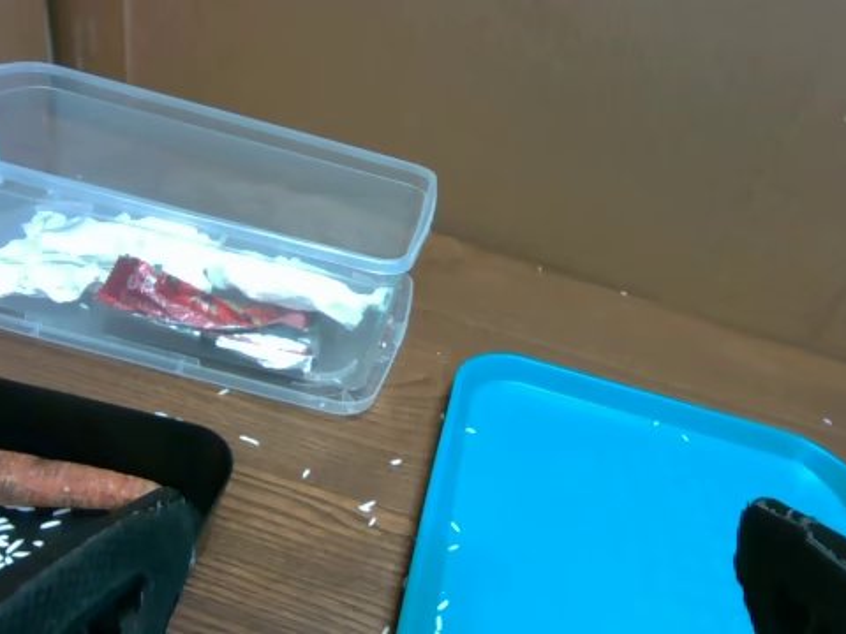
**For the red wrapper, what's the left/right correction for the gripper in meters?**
left 0.188m

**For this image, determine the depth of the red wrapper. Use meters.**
about 0.330m

